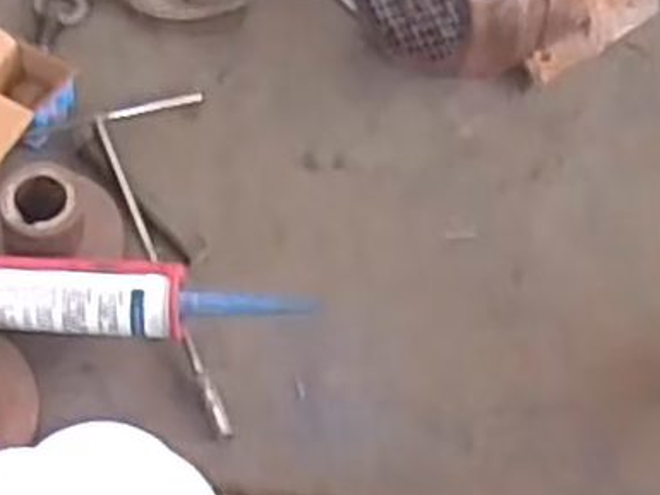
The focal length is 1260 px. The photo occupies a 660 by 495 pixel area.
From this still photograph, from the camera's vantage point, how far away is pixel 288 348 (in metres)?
0.931

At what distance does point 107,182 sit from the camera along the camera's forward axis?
96.5 cm

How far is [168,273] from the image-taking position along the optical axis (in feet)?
2.787

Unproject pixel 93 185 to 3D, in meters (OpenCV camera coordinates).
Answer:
(-0.175, -0.046, 0.925)

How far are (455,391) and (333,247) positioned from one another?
0.139m

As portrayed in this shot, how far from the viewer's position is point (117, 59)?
1028 millimetres

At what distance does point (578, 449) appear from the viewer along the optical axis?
938 millimetres

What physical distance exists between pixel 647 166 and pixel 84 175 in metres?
0.439

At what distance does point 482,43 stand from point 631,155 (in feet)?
0.567

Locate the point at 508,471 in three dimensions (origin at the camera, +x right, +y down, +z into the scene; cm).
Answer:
(12.1, 15.8, 92.6)

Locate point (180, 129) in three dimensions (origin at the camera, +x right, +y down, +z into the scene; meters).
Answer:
(-0.118, -0.095, 1.005)

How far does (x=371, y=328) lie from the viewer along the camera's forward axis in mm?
953

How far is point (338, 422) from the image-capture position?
0.919 meters

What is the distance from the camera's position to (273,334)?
3.066 feet

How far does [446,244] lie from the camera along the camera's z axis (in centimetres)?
100.1
